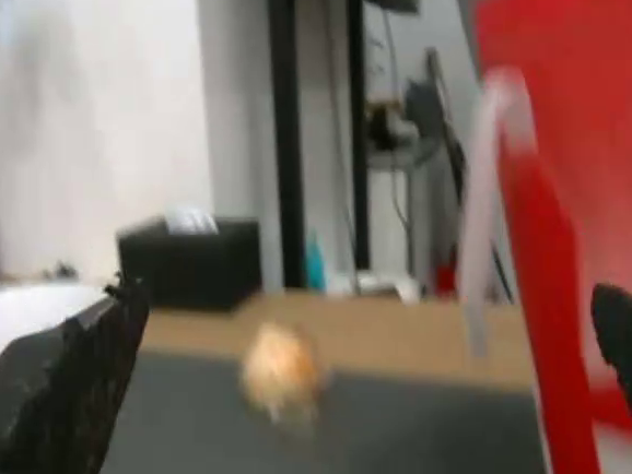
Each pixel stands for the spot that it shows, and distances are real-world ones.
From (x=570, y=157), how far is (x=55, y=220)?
1.030 metres

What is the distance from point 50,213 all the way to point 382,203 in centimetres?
112.6

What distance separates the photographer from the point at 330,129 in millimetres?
1458

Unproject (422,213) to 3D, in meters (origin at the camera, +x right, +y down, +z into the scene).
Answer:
(0.449, -0.071, 2.244)

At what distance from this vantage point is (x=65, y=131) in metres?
1.024

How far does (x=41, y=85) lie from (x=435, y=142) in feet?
6.387

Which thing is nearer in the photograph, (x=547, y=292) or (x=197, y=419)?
(x=547, y=292)

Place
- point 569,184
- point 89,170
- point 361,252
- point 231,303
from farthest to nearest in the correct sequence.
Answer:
1. point 361,252
2. point 89,170
3. point 231,303
4. point 569,184

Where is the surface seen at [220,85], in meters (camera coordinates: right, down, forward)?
(-0.169, -0.199, 0.967)

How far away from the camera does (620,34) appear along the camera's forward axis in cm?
22.0

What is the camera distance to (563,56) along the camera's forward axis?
246 mm

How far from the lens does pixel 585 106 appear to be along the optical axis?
0.237 metres

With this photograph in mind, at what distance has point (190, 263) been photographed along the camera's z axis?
82.7cm

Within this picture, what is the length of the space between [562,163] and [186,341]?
58.1 centimetres

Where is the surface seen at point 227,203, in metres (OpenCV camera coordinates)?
(-0.161, -0.044, 0.994)

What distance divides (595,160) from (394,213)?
5.631 ft

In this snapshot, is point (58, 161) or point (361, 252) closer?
point (58, 161)

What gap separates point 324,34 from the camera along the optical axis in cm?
141.8

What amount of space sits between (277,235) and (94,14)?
467mm

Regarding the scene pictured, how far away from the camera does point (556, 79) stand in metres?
0.251

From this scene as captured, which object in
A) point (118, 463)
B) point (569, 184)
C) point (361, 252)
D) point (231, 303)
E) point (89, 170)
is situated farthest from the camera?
point (361, 252)

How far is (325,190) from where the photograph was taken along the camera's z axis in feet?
4.632

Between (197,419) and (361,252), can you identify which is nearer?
(197,419)
